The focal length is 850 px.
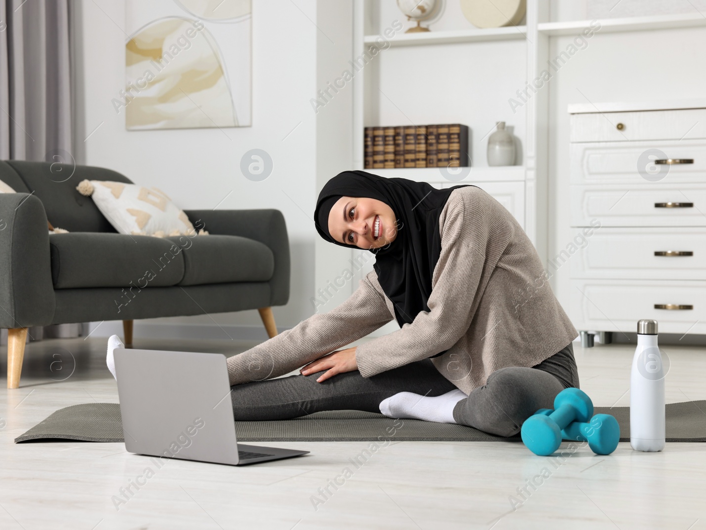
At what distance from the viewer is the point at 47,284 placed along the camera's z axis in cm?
259

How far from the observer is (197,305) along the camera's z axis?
320cm

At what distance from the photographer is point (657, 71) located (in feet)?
13.3

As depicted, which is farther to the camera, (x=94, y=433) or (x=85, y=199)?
(x=85, y=199)

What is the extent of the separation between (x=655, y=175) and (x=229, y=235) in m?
1.88

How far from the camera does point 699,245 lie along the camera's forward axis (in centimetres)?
366

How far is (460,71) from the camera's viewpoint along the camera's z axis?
4350 mm

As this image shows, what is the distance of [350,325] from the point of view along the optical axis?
196 cm

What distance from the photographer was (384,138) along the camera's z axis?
167 inches

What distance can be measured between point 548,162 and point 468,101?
512 mm

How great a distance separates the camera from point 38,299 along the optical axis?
256cm

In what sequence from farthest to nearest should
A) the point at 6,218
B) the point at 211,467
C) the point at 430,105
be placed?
the point at 430,105, the point at 6,218, the point at 211,467

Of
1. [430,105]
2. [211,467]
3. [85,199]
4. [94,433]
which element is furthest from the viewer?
[430,105]

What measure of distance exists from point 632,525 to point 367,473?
464 mm

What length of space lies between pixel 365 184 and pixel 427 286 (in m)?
0.25

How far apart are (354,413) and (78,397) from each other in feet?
2.70

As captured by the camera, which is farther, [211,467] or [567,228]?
[567,228]

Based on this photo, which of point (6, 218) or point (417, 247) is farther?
point (6, 218)

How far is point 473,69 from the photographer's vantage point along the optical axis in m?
4.33

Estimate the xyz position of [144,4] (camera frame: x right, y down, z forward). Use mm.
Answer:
(-1041, -1302, 4258)

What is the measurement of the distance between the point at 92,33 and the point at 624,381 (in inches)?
126

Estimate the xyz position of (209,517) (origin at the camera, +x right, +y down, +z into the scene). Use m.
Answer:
(-0.20, 0.34, 1.16)

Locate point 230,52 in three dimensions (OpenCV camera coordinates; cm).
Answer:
(-60, -103, 414)
